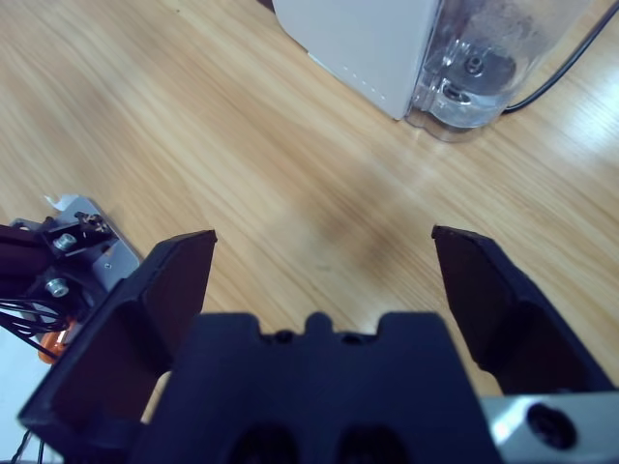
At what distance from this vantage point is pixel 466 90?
207 mm

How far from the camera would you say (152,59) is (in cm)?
32.2

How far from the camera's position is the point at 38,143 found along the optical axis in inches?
12.53

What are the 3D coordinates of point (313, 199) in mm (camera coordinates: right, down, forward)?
(-3, -44, 272)

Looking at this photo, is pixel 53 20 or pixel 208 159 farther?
pixel 53 20

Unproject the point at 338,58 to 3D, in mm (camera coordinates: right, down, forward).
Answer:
(20, -173, 265)

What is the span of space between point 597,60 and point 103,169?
1.672ft

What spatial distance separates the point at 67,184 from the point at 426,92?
0.367 meters

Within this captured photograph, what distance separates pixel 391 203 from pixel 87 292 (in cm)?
29.1

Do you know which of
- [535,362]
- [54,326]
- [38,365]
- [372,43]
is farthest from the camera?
[38,365]

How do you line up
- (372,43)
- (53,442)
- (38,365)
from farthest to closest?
(38,365), (372,43), (53,442)

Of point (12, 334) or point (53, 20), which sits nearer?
point (12, 334)

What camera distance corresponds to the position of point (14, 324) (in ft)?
0.748

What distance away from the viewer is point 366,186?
0.269 metres

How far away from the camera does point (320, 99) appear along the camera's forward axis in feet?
0.951

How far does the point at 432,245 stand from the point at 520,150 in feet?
0.392

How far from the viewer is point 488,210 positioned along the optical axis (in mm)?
253

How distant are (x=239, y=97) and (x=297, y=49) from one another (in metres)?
0.080

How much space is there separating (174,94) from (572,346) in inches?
14.76

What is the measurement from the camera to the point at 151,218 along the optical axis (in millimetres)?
286

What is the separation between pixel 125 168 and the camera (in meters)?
0.299

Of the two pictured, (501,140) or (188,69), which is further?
(188,69)

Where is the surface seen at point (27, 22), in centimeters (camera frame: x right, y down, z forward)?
(-39.6, -30.5, 36.0)
